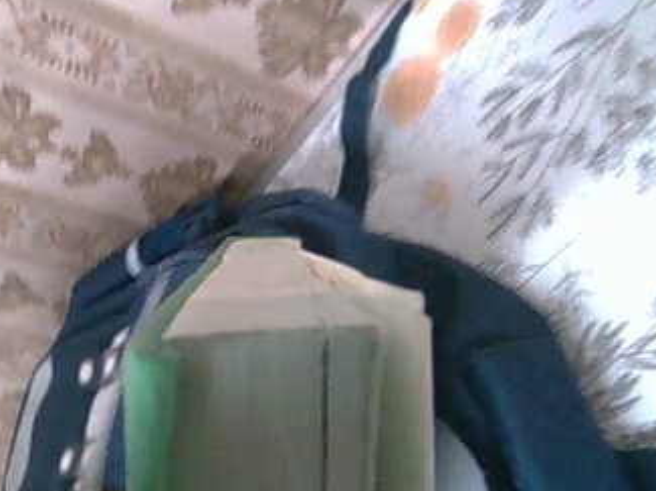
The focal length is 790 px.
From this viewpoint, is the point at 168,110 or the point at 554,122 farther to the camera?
the point at 168,110

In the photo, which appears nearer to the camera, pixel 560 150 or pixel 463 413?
pixel 463 413

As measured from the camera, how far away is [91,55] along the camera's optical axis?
1.480 feet

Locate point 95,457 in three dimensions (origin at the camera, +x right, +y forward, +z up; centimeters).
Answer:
(-13.9, 45.3, -12.7)

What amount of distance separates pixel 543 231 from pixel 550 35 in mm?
94

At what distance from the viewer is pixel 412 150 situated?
1.412 feet

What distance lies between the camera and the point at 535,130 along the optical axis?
37.5 centimetres

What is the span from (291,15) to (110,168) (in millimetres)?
153

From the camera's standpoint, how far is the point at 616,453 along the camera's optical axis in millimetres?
302

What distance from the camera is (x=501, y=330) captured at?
310 millimetres

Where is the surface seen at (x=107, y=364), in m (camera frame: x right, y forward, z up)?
(-0.140, 0.487, -0.076)

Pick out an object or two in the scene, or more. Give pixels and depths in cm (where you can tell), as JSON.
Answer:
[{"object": "book", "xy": [277, 481], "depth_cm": 4.8}, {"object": "bag", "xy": [550, 441]}]

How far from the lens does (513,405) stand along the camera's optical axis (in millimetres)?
278

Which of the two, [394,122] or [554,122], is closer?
[554,122]

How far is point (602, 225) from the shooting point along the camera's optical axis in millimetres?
339

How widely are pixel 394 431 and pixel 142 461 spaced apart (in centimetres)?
1.6

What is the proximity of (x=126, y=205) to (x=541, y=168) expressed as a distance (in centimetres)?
29.4

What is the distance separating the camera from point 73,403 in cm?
49.7
